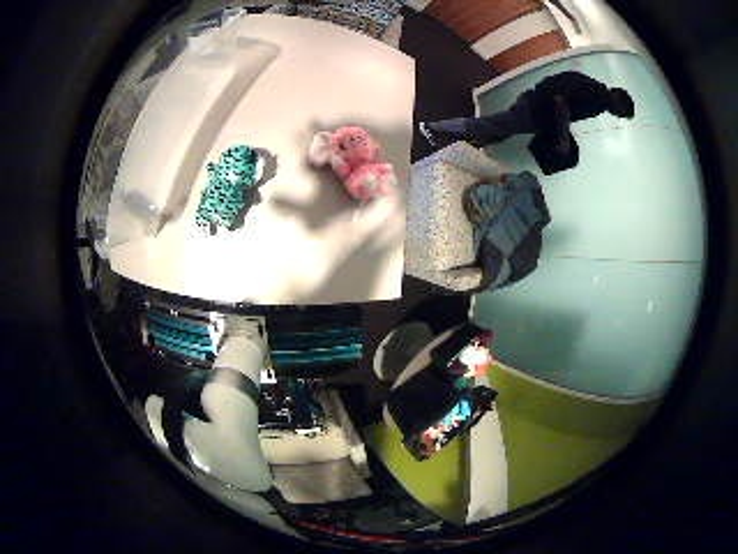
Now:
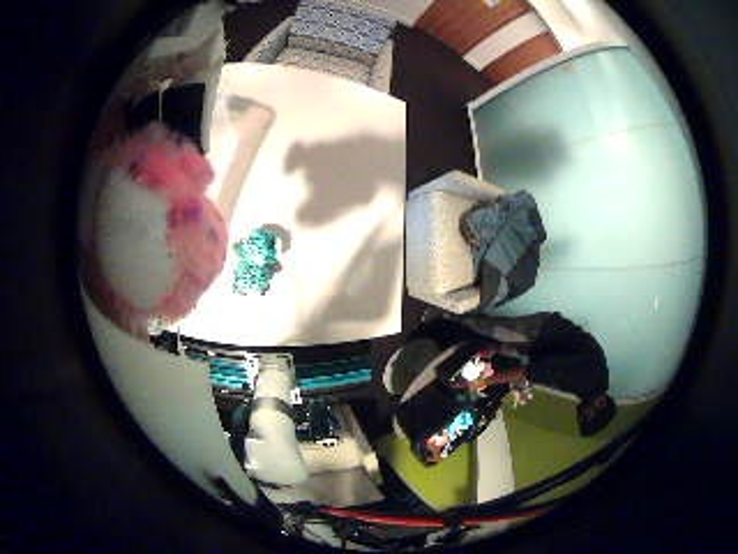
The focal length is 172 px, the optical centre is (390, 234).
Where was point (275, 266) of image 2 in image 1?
[254, 194]
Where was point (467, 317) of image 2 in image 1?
[466, 297]
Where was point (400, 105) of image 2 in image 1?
[409, 61]
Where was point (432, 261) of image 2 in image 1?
[433, 236]
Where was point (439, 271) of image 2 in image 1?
[439, 247]
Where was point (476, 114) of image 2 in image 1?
[480, 100]
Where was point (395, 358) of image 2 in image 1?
[387, 341]
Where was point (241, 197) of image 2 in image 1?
[229, 122]
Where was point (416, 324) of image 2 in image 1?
[410, 306]
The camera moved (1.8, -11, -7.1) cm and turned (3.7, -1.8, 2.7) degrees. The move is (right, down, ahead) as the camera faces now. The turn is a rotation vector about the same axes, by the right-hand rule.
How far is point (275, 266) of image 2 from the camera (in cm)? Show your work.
In image 1: (254, 194)
Lens distortion: too large to triangulate
Depth: about 34.4 cm
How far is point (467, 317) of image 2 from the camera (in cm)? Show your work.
In image 1: (466, 297)
Lens distortion: too large to triangulate
Depth: about 113.9 cm
